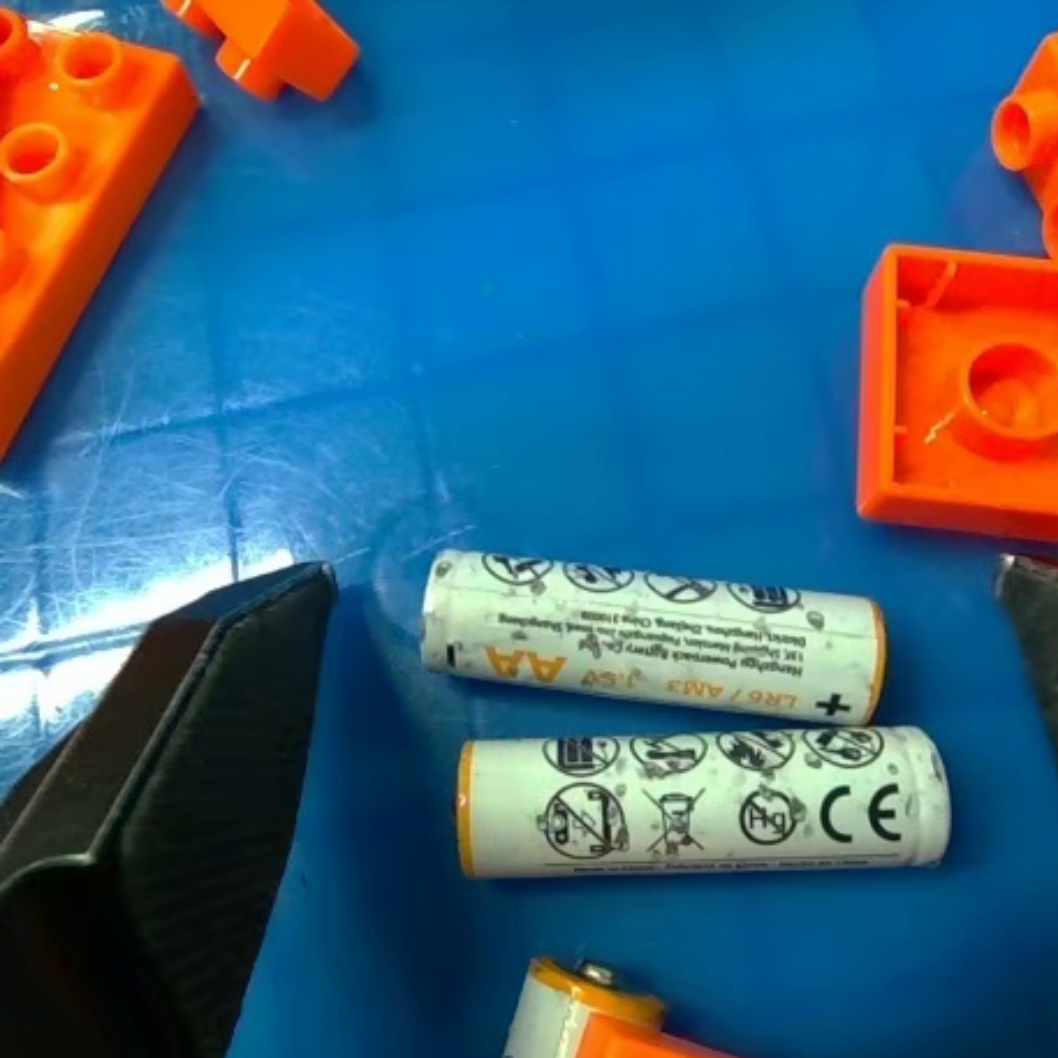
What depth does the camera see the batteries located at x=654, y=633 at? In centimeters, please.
roughly 9.5 centimeters
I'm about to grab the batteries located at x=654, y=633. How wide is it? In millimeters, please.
roughly 14 millimeters
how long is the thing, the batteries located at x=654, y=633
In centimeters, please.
roughly 4.8 centimeters
